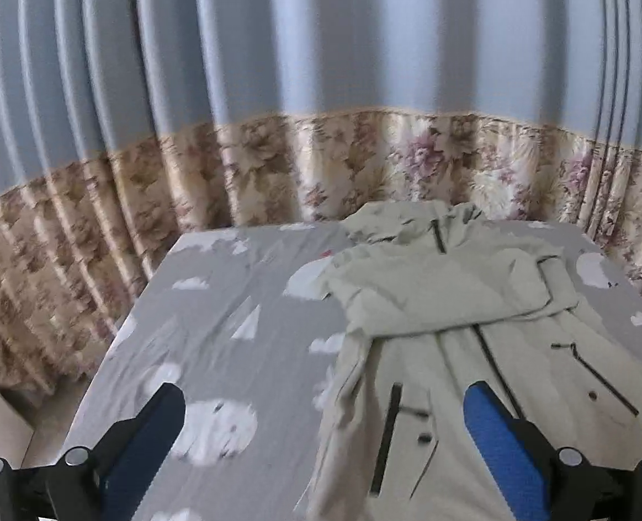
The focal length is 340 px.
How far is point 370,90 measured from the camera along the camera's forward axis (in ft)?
2.250

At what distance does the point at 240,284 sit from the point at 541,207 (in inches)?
33.83

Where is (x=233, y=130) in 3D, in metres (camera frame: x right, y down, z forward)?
(-0.186, -0.284, 0.681)

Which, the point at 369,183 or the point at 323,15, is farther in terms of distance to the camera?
the point at 369,183

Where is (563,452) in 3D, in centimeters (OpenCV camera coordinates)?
(6.3, 4.7, 6.0)

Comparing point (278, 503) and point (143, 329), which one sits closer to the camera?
point (278, 503)

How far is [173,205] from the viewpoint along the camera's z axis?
84.0cm

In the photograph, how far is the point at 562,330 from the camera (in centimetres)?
42.6

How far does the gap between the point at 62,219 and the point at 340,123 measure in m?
0.758

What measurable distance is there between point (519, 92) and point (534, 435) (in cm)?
81.0

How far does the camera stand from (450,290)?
1.546 ft

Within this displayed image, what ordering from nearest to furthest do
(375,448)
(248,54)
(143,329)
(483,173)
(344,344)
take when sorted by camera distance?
(375,448)
(344,344)
(143,329)
(248,54)
(483,173)

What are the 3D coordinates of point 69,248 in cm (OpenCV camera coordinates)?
(-77.3, -5.7, 84.2)

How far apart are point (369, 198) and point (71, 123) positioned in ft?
2.564

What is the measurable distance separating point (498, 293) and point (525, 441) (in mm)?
454

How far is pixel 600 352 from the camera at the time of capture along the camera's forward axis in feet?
1.208

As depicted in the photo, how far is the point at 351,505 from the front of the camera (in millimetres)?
254

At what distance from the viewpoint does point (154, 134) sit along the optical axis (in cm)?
72.8

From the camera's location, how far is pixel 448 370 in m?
0.398

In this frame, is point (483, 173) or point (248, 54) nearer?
point (248, 54)

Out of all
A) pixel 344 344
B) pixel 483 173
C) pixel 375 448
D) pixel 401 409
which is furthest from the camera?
pixel 483 173

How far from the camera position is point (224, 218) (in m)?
0.857

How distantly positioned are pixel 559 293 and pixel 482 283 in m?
0.153
